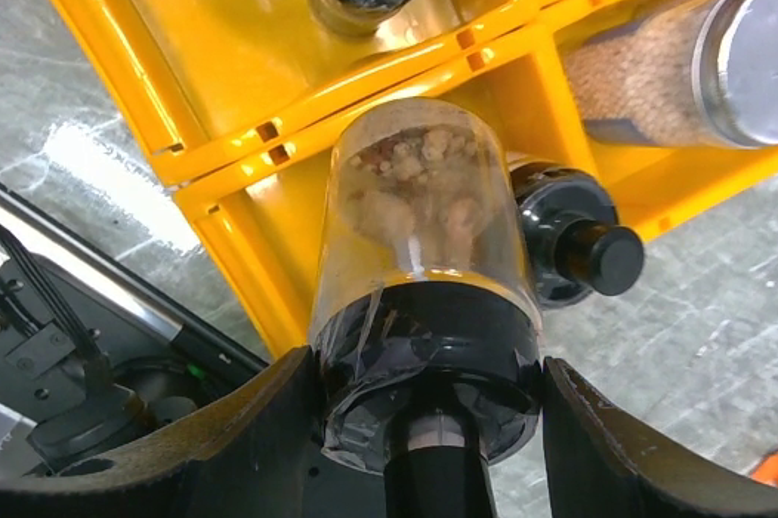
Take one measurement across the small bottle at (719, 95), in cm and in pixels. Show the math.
Real span: about 5.7 cm
Edges: (691, 2), (735, 147)
Apparent span = sqrt((735 - 691)^2 + (147 - 2)^2) = 152 px
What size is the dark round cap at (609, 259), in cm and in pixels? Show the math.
Real span: about 3.1 cm
Edges: (557, 251), (643, 265)
Apparent span = sqrt((643 - 557)^2 + (265 - 251)^2) = 87 px
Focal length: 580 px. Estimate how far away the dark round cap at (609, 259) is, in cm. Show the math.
Depth = focal length * real span / apparent span = 580 * 3.1 / 87 = 20.7 cm
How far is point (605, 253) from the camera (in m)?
0.198
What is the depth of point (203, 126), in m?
0.285
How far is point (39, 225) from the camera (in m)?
0.280
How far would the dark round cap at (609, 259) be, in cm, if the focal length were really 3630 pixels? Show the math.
Depth = focal length * real span / apparent span = 3630 * 3.1 / 87 = 129.3 cm
